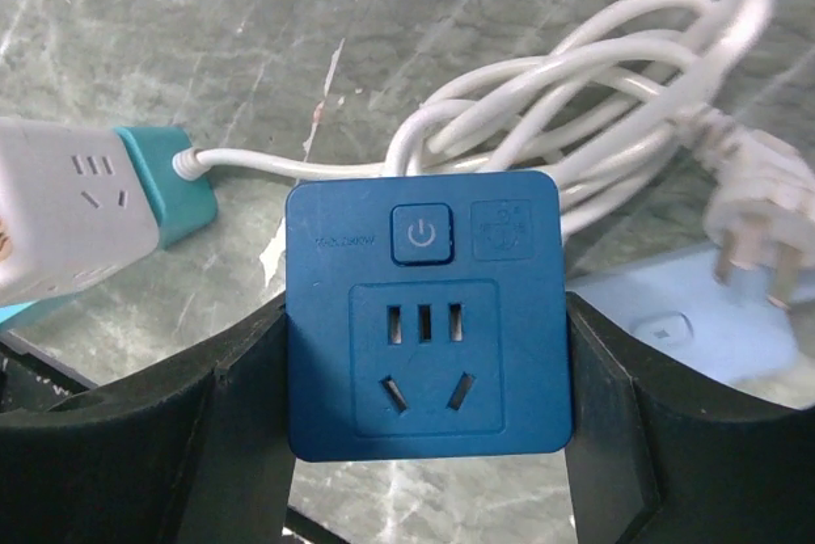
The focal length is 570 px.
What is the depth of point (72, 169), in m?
0.21
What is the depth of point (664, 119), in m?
0.18
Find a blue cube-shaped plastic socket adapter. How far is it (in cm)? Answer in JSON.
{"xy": [425, 303], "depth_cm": 11.5}
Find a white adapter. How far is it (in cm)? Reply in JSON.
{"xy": [24, 213], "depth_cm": 18.5}
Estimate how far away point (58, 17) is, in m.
0.28
